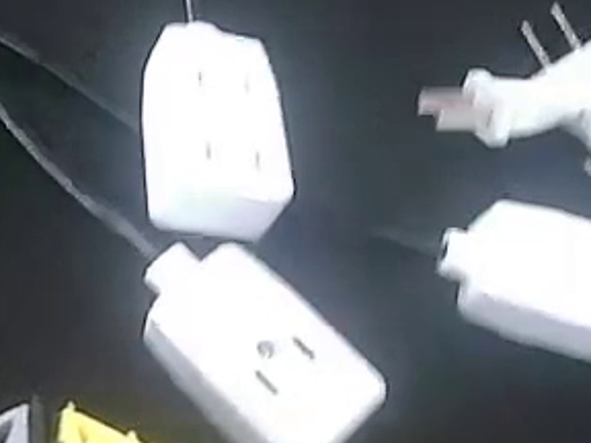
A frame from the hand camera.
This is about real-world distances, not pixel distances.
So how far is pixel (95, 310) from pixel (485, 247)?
The distance is about 9.6 centimetres.

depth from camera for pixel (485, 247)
It's 23.6 centimetres away.

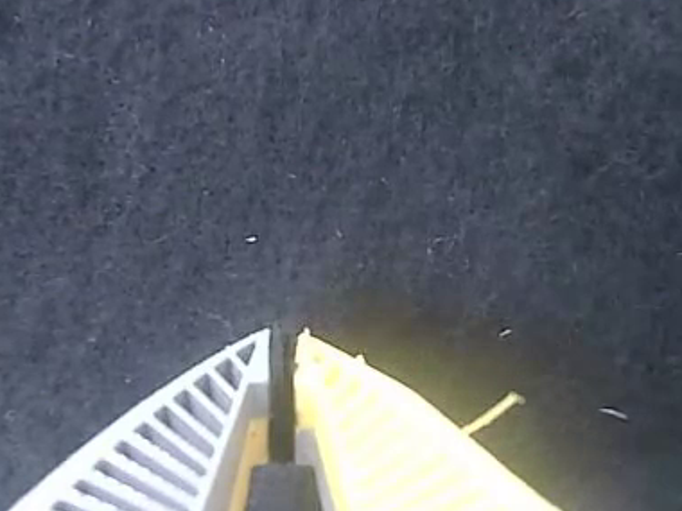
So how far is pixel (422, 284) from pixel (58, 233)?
The distance is about 6.5 centimetres.

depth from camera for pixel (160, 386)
It's 14.2 centimetres away.

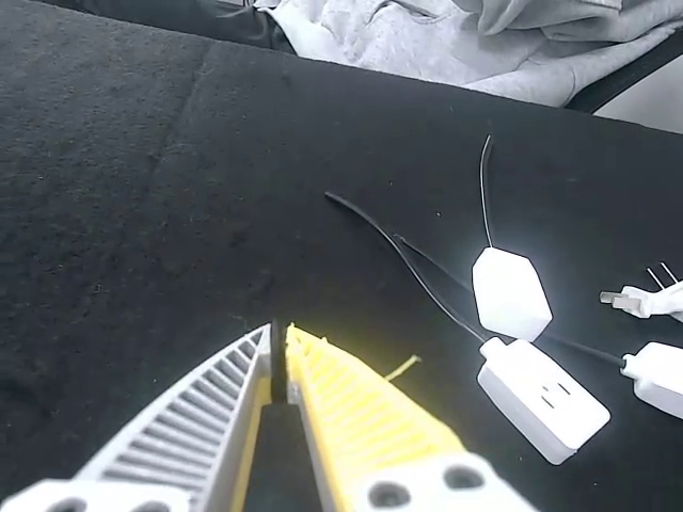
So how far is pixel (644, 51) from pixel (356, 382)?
The distance is about 59.9 centimetres.

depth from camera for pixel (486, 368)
It's 21.5 centimetres away.

